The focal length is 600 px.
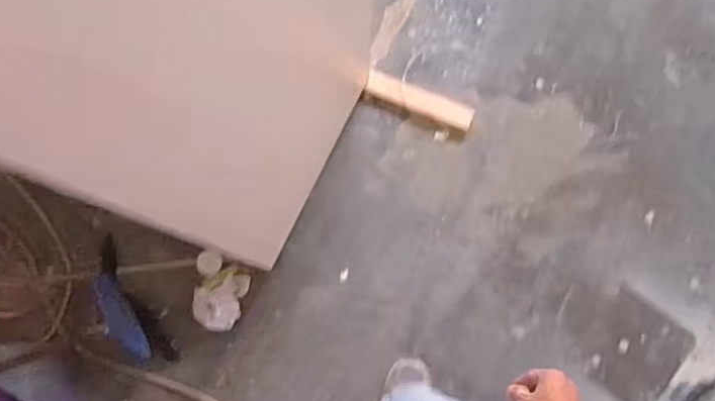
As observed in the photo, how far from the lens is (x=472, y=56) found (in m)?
1.510

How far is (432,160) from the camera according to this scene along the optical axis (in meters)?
1.474

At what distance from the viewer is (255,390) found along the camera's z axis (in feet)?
4.531

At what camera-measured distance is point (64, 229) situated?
1.428 meters

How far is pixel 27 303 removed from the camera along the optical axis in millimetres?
1396

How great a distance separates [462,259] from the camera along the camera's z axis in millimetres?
1436

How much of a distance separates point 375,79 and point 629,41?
650 millimetres

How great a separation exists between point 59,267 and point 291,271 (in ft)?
1.810

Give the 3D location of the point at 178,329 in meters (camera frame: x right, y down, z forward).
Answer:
(-0.420, 0.304, 1.397)

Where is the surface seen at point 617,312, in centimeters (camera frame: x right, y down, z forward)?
(61.6, 26.6, 140.3)

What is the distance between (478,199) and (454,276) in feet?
0.643

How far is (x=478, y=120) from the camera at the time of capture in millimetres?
1482

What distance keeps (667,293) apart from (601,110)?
47.1 cm

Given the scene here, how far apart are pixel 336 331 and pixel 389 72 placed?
65.1cm

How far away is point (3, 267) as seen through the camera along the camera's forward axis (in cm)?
141.4

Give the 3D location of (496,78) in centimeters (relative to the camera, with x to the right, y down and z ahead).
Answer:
(34.6, -30.5, 150.2)

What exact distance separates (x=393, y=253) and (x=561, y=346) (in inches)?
17.70

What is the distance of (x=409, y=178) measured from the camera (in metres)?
1.466

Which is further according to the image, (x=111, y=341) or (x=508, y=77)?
(x=508, y=77)
